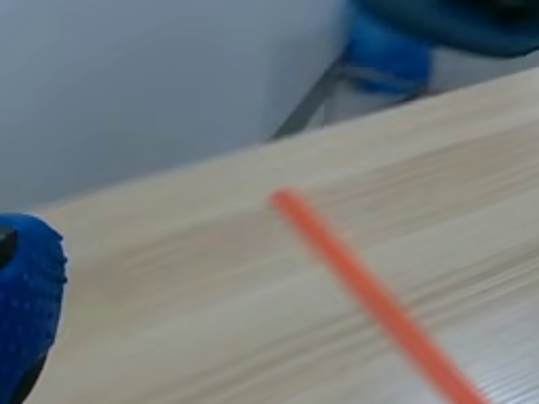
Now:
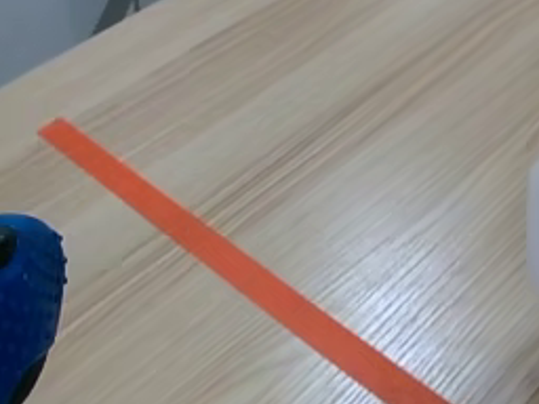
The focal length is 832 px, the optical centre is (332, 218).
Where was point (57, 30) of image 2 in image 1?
[256, 114]
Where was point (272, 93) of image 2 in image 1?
[485, 213]
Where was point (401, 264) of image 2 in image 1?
out of view
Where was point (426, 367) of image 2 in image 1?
out of view
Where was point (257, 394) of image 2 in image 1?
out of view
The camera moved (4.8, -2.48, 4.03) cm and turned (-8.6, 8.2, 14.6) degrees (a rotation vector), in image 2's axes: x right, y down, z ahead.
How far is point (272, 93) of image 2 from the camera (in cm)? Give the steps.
In image 1: (485, 213)
Lens distortion: small
Without the rotation = (485, 213) rotated by (8.6, -8.2, -14.6) degrees = (345, 66)
Parallax in x = 345 - 272 = 73 px
Pixels from centre = 345 - 332 = 13 px
Depth = (focal length * move right - pixels from centre * move ahead) / parallax = (832 * 4.8 - 13 * 4.03) / 73 = (3993.6 - 52.39) / 73 = 3941.21 / 73 = 54.0 cm
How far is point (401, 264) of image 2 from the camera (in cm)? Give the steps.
In image 1: out of view, so can't triangulate
Estimated depth: about 43.9 cm
